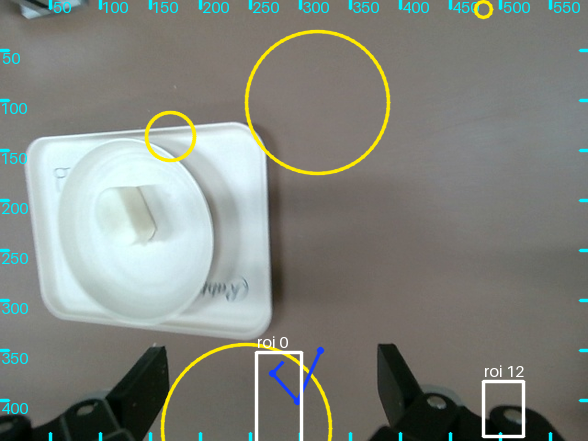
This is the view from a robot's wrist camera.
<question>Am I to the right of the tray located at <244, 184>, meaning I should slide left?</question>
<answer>Yes</answer>
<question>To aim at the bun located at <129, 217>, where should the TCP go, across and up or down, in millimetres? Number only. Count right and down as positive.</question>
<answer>-166, -39</answer>
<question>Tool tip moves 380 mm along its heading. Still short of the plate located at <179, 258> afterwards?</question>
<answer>No</answer>
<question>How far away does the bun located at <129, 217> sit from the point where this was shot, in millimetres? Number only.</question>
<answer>379</answer>
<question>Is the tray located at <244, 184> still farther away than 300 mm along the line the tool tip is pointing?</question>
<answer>No</answer>
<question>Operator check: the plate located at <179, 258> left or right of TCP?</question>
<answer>left</answer>
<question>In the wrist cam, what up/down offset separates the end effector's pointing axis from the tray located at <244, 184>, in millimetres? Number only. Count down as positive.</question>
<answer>-75</answer>
